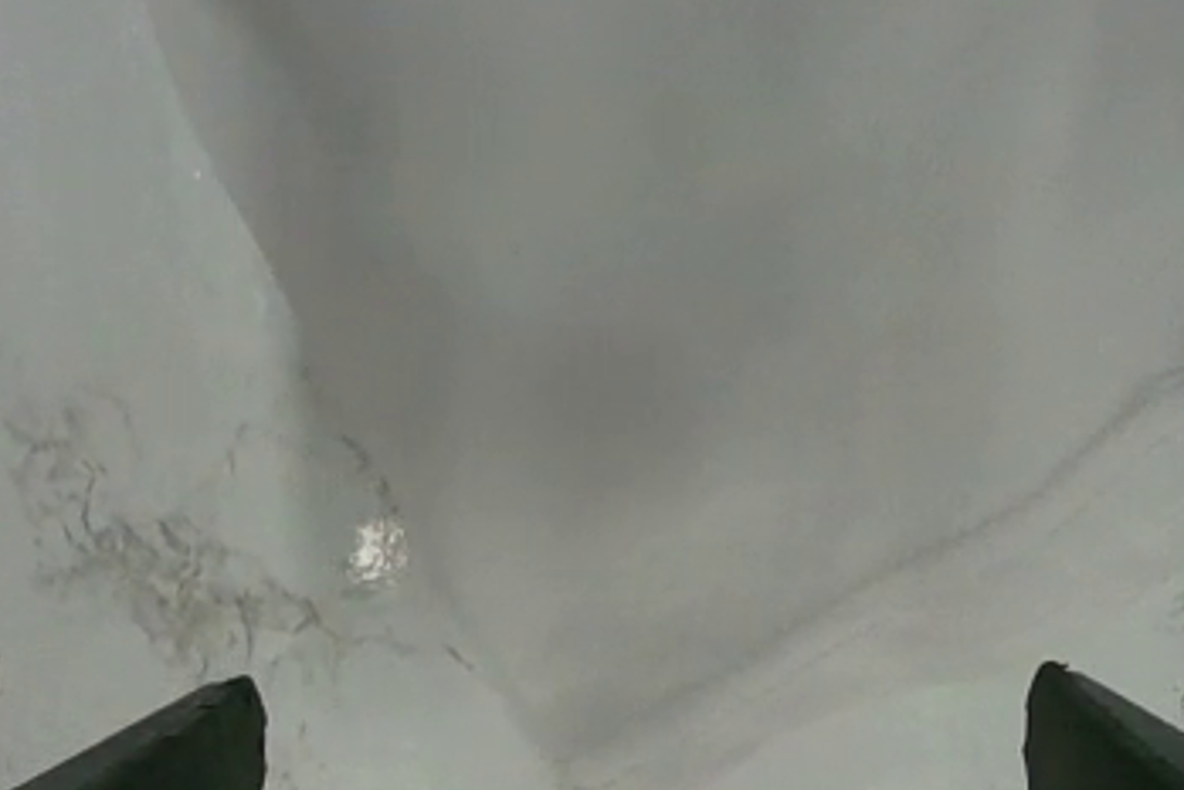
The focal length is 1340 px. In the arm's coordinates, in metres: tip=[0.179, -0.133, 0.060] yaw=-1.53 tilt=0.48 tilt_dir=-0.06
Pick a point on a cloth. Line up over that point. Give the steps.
Cloth: pixel (863, 194)
Spot straight below the gripper: (624, 534)
Error right in the picture: about 0.032 m
Error up in the picture: about 0.050 m
Picture right, in the arm's axes = (cos(yaw), sin(yaw)) = (cos(-1.53), sin(-1.53)) = (0.041, -0.999)
Picture up, in the arm's axes = (-sin(yaw), cos(yaw)) = (0.999, 0.041)
Move = error right * picture right + error up * picture up = 0.032 * (0.041, -0.999) + 0.050 * (0.999, 0.041) = (0.051, -0.030) m
New position = tip + move = (0.179, -0.133) + (0.051, -0.030) = (0.230, -0.163) m
Length of the move = sqrt(0.051^2 + (-0.030)^2) = 0.059 m
Lined up before the move (within 0.02 m)? 0.059 >= 0.02, so no
